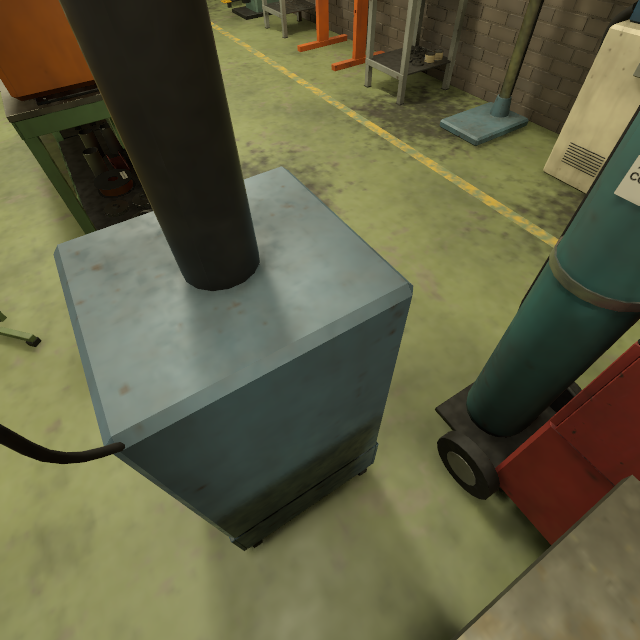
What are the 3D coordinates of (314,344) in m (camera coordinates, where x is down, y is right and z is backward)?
(0.035, -0.008, -0.529)

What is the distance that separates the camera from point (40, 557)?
3.907 feet

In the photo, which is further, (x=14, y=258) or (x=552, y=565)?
(x=14, y=258)

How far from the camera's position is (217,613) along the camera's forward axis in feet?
3.579

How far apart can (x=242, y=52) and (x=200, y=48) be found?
14.862 feet

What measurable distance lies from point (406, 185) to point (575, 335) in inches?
71.60

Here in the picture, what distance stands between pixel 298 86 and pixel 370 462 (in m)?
3.404

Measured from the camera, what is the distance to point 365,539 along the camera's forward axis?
47.04 inches

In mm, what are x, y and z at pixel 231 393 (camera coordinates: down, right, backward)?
(96, -116, -492)

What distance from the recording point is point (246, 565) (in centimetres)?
116.1

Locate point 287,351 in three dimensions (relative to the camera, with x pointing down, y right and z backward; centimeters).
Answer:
(4.3, -4.5, -51.5)

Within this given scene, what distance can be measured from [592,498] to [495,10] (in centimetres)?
332.6

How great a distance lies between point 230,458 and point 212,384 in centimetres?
20.7

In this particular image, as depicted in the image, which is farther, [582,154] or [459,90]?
[459,90]

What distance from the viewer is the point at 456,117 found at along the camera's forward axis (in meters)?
2.817

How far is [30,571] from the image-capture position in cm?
116.8

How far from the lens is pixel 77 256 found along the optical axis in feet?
2.101

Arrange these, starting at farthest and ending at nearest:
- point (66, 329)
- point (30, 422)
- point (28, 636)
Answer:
point (66, 329) → point (30, 422) → point (28, 636)

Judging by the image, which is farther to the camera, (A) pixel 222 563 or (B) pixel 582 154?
(B) pixel 582 154

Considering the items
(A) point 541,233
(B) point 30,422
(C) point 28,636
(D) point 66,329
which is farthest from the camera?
(A) point 541,233

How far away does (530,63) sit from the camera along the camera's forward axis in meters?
2.685

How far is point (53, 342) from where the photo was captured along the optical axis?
1.711 meters

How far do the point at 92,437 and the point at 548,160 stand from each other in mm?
2886
